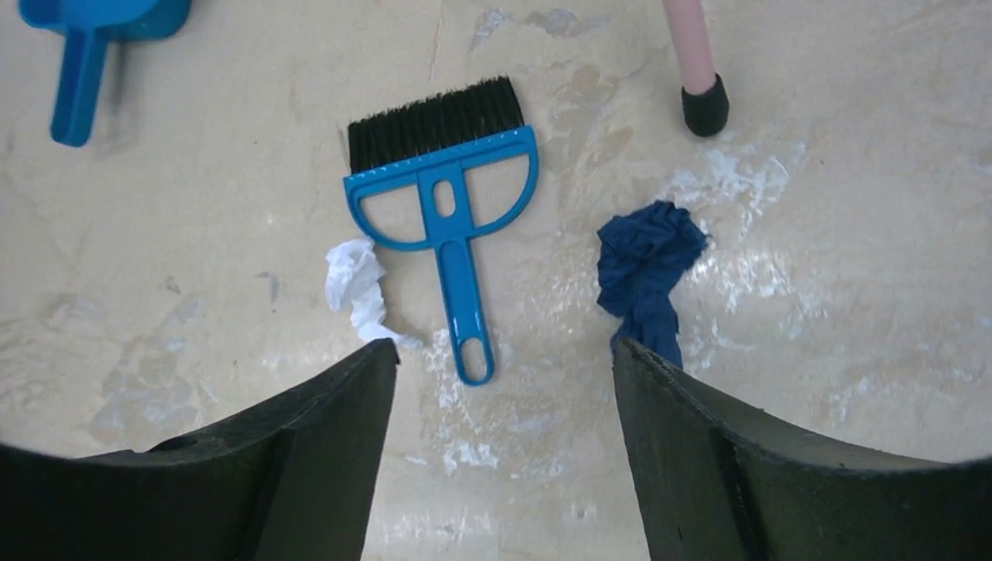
1. If the blue brush located at (456, 131) is tapped gently on its left side as the camera sees it, so it shifts a bit, are the blue dustpan located at (94, 22) and the blue brush located at (456, 131) further apart or closer together afterwards?
further apart
2. Putting the blue brush located at (456, 131) and the blue dustpan located at (94, 22) in a lunchbox without changing their sideways order in the image, on which side does the blue dustpan located at (94, 22) end up: right or left?
left
